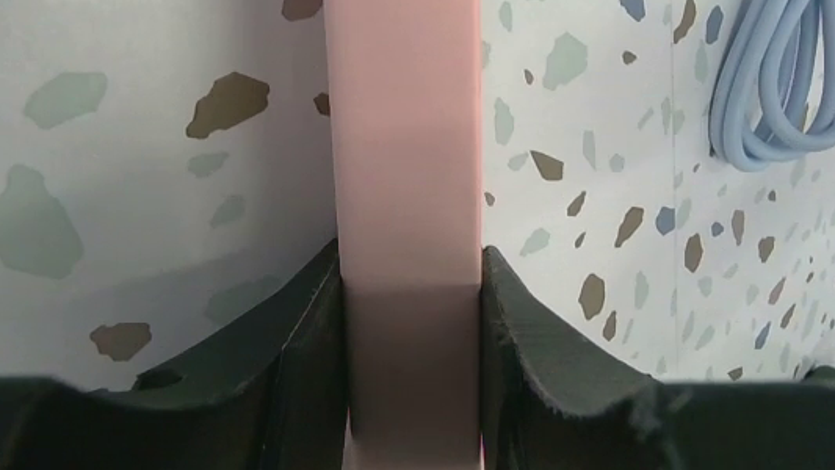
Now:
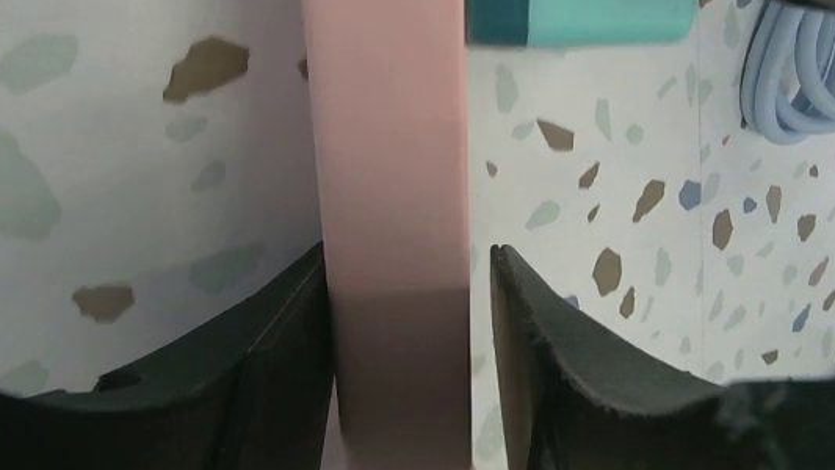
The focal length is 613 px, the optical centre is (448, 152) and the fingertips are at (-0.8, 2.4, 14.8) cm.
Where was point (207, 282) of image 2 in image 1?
[222, 316]
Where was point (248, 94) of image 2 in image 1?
[267, 130]
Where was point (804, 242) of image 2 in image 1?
[764, 263]
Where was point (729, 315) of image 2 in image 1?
[700, 335]
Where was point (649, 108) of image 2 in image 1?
[630, 139]
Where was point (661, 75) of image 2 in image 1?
[640, 108]
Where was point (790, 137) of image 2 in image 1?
[753, 163]
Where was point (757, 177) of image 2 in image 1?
[723, 202]
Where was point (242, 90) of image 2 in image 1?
[261, 125]
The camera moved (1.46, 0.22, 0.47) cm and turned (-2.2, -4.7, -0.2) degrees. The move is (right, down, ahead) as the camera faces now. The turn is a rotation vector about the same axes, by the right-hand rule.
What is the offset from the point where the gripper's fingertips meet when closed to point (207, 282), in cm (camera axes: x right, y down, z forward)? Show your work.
Match in image 1: (222, 316)
Lens distortion: small
With the camera's turn undone = (222, 316) rotated by (2.2, 4.7, 0.2) degrees = (279, 286)
Shift in x = 279 − 207 = 72 px
Pixels from centre = 279 − 448 = -169 px
Depth = (focal length × move right − pixels from centre × move ahead) ÷ shift = (613 × 1.46 − (-169) × 0.47) ÷ 72 = (894.98 − (-79.43)) ÷ 72 = 974.41 ÷ 72 = 13.5 cm
Right of the camera = (x − centre x) × depth ÷ focal length = (207 − 448) × 13.5 ÷ 613 = -5.3 cm
Down from the camera = (y − centre y) × depth ÷ focal length = (282 − 152) × 13.5 ÷ 613 = 2.9 cm
From the fingertips = (right, down, depth) − fingertips = (-5.3, 2.9, 13.5) − (-0.8, 2.4, 14.8) = (-4.5, 0.5, -1.3) cm
Between the fingers? maybe
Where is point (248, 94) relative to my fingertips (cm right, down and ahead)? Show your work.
Match in image 1: (267, 130)
Lens distortion: small
With the camera's turn undone = (267, 130) rotated by (2.2, 4.7, 0.2) degrees = (320, 107)
Shift in x = 320 − 248 = 72 px
Pixels from centre = 320 − 448 = -128 px
Depth = (focal length × move right − pixels from centre × move ahead) ÷ shift = (613 × 1.46 − (-128) × 0.47) ÷ 72 = (894.98 − (-60.16)) ÷ 72 = 955.14 ÷ 72 = 13.3 cm
Right of the camera = (x − centre x) × depth ÷ focal length = (248 − 448) × 13.3 ÷ 613 = -4.3 cm
Down from the camera = (y − centre y) × depth ÷ focal length = (94 − 152) × 13.3 ÷ 613 = -1.3 cm
From the fingertips = (right, down, depth) − fingertips = (-4.3, -1.3, 13.3) − (-0.8, 2.4, 14.8) = (-3.5, -3.7, -1.5) cm
Between the fingers? no
